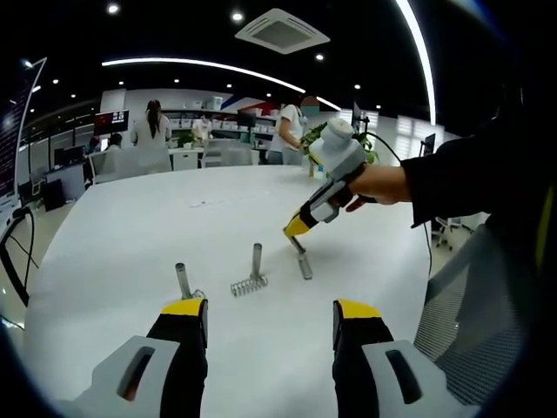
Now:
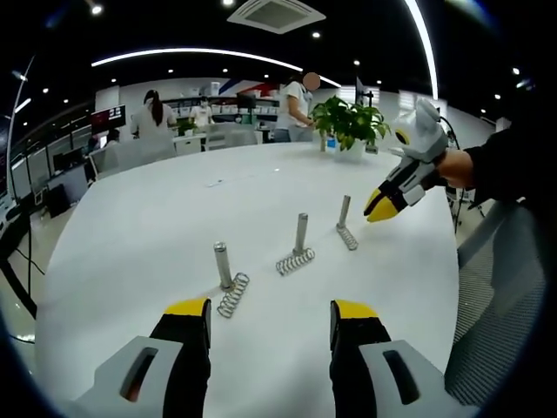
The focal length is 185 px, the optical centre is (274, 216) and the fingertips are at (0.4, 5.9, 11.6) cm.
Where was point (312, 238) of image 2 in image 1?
[269, 265]
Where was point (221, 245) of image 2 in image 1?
[180, 265]
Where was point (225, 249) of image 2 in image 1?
[184, 269]
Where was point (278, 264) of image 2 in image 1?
[232, 286]
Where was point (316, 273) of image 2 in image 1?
[269, 298]
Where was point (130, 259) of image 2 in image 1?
[117, 265]
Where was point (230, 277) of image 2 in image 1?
[189, 292]
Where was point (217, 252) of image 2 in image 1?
[177, 271]
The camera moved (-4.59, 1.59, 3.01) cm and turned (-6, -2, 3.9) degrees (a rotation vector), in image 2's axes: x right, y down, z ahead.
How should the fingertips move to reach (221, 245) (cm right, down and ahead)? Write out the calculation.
Match in image 1: (180, 265)
Lens distortion: too large to triangulate
Depth by eye ≈ 16.1 cm
Right of the camera ≈ -4.8 cm
Down from the camera ≈ 2.6 cm
Offset = (right, down, depth) - fingertips = (-4.8, 2.6, 16.1) - (0.4, 5.9, 11.6) = (-5.2, -3.3, 4.5) cm
Between the fingers? no
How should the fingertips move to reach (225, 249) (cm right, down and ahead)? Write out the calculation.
Match in image 1: (184, 269)
Lens distortion: too large to triangulate
Depth by eye ≈ 16.2 cm
Right of the camera ≈ -4.4 cm
Down from the camera ≈ 3.0 cm
Offset = (right, down, depth) - fingertips = (-4.4, 3.0, 16.2) - (0.4, 5.9, 11.6) = (-4.8, -2.9, 4.6) cm
Between the fingers? no
